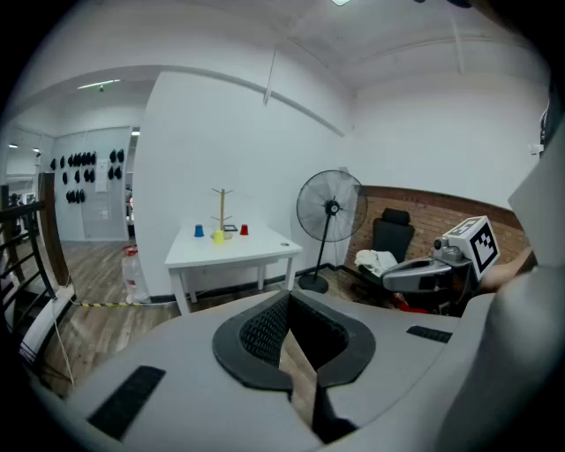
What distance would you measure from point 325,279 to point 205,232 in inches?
67.66

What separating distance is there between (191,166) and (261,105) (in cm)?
88.8

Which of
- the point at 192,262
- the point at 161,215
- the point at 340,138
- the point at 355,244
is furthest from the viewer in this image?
the point at 355,244

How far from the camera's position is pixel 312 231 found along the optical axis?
4.975ft

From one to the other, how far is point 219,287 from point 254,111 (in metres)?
1.802

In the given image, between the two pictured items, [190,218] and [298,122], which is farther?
[298,122]

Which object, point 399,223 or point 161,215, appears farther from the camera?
point 399,223

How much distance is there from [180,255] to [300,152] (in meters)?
1.485

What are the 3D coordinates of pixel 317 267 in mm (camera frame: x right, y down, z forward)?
(424, 552, 1719)

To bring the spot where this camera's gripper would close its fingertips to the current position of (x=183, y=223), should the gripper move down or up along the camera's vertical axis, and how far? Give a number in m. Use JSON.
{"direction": "up", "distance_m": 0.071}

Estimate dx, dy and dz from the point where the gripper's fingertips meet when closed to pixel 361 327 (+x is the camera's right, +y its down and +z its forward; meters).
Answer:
(0.027, -0.006, -0.062)

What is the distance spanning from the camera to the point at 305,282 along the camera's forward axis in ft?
5.597

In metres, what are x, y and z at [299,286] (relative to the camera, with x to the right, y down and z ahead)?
(0.185, 0.800, 1.665)

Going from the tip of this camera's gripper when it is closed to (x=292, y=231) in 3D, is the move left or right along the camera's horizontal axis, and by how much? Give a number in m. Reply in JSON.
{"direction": "right", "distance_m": 0.077}

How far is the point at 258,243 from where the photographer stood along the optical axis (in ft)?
2.969

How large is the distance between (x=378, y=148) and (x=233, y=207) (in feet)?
6.672

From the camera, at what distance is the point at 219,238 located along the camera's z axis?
2.612 feet

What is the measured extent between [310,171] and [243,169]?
0.819 m

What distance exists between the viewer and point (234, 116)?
0.950 m

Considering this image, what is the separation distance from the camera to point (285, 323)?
0.094 metres

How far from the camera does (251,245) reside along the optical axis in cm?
84.5

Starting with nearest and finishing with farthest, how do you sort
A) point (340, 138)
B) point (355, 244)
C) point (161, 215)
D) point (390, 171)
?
point (161, 215) < point (390, 171) < point (340, 138) < point (355, 244)

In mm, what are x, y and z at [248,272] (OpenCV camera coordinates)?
(-414, 518, 1412)

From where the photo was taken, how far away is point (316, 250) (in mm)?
1943

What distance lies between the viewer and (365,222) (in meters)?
1.872

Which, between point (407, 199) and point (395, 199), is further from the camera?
point (395, 199)

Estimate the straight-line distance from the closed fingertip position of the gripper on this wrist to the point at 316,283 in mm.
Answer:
1805
